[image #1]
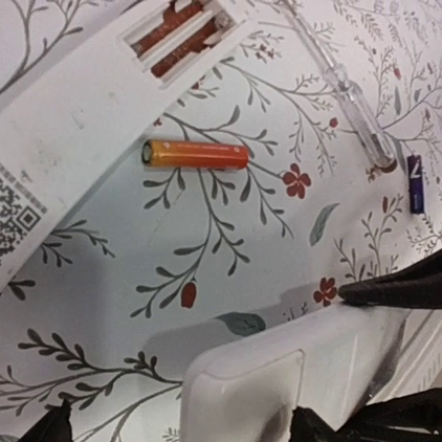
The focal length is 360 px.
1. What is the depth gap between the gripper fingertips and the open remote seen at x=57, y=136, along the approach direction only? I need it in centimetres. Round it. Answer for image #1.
About 4 centimetres
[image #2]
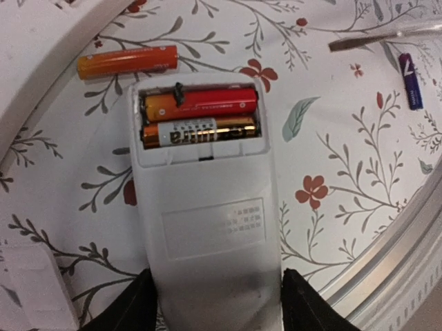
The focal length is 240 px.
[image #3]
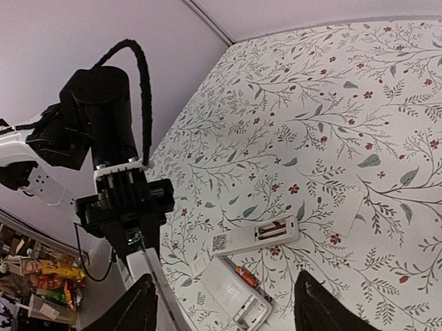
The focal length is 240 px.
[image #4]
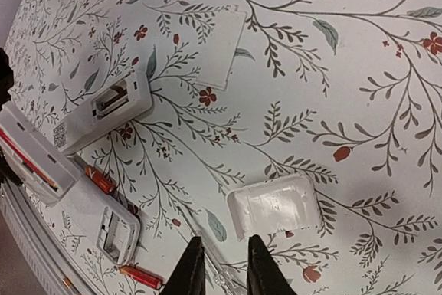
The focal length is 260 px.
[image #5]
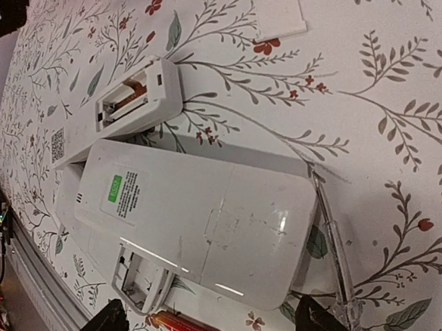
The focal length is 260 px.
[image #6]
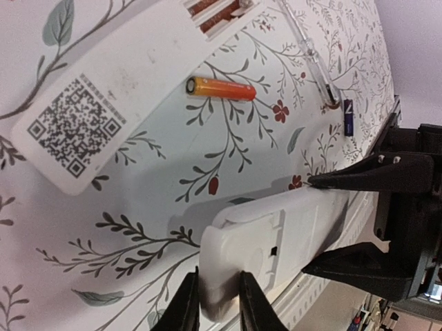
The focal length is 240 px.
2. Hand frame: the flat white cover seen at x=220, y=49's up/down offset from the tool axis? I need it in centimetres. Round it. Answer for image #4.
Up 5 centimetres
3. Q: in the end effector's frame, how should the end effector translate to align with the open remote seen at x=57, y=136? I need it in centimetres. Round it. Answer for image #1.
Left 4 centimetres, up 7 centimetres
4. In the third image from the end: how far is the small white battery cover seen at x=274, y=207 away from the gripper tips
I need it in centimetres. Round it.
About 7 centimetres
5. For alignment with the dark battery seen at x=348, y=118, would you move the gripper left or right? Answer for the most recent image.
Right
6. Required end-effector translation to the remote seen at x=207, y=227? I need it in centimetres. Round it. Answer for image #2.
Left 0 centimetres, up 3 centimetres, forward 0 centimetres
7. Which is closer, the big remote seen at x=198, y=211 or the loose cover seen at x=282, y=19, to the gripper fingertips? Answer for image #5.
The big remote
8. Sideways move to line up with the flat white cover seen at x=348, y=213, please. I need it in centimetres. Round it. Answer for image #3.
Right 16 centimetres
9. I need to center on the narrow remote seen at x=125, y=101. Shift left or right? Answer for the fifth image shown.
Left
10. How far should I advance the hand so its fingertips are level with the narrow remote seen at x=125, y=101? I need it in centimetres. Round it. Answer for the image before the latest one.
About 10 centimetres
